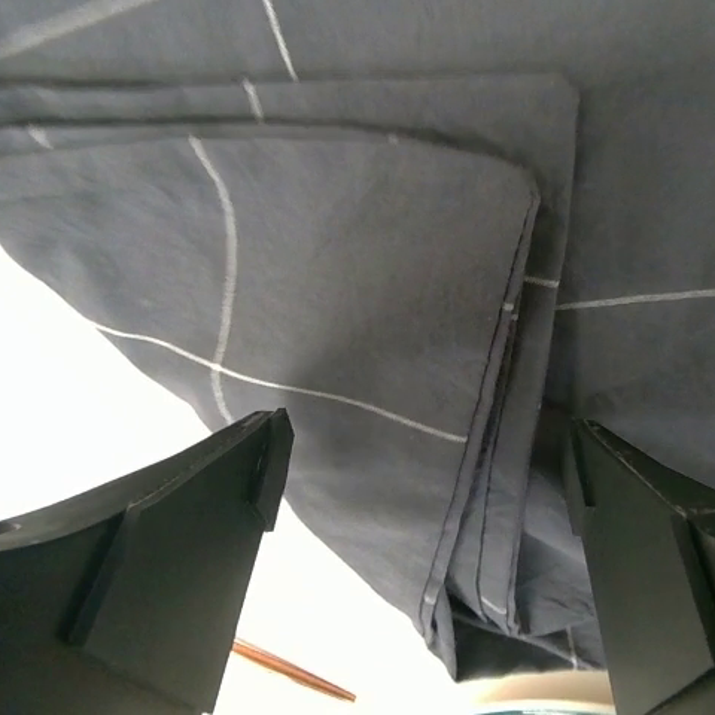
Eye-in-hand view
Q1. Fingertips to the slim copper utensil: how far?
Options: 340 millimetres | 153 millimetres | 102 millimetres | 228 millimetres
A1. 228 millimetres

